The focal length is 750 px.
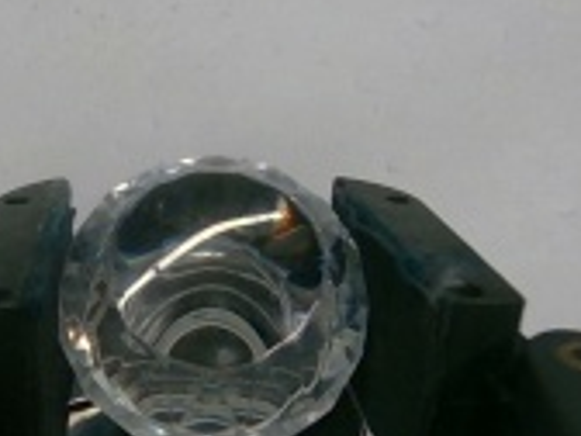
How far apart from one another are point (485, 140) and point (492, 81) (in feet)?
0.052

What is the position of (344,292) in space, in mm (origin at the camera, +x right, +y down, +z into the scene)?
(6, 9, 96)

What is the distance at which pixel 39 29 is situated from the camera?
0.180 metres

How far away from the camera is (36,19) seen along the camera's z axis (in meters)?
0.181

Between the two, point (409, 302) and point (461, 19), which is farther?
point (461, 19)

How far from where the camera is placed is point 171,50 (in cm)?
18.1

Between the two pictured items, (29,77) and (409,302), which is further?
(29,77)

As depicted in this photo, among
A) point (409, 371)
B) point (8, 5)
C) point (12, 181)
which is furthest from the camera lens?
point (8, 5)

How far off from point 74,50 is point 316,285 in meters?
0.110

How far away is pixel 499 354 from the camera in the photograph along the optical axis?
85 millimetres

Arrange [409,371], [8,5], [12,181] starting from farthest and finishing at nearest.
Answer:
[8,5] → [12,181] → [409,371]

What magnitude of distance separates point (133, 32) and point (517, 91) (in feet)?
0.294

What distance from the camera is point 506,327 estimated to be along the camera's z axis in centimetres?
8.4

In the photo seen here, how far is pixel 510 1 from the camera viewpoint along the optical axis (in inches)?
7.67

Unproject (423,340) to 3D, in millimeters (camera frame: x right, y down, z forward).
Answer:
(14, 14, 85)

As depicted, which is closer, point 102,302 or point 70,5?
point 102,302

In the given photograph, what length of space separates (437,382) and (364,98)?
105 millimetres

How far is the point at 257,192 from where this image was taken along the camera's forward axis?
0.099 metres

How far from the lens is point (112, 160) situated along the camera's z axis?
0.166 meters

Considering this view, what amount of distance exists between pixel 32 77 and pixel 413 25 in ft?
0.298

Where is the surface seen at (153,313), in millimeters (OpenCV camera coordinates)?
(-18, 12, 94)

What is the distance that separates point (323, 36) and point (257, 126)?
0.096 feet

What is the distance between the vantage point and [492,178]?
0.570ft
